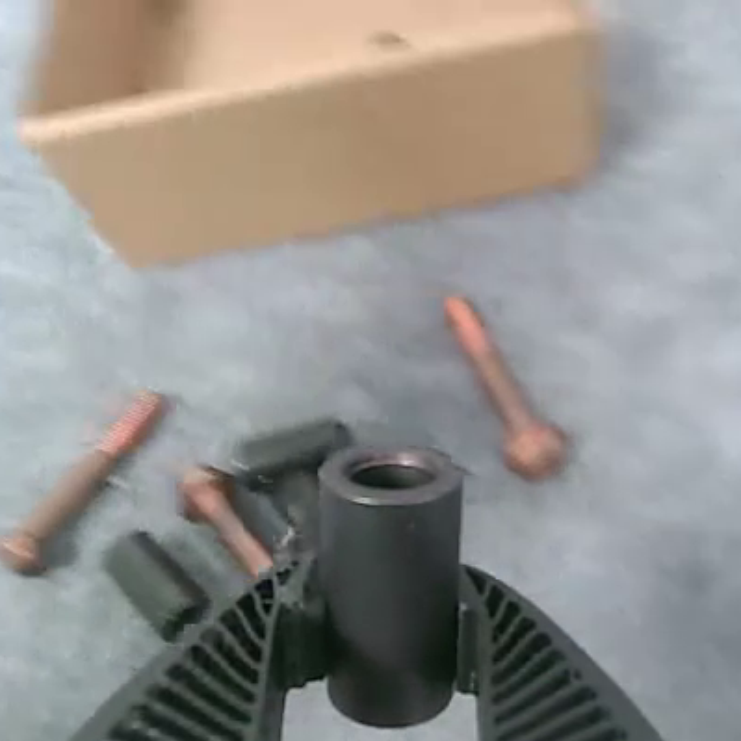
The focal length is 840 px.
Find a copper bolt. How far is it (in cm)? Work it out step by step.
Pixel: (23, 546)
Endpoints: (9, 567), (164, 404)
Apparent size = sqrt((164 - 9)^2 + (567 - 404)^2) = 225 px
Actual size: about 7.2 cm
Depth = focal length * actual size / apparent size = 840 * 7.2 / 225 = 26.9 cm
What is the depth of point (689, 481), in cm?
25.1
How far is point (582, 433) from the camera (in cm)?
26.5
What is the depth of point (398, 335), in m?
0.296
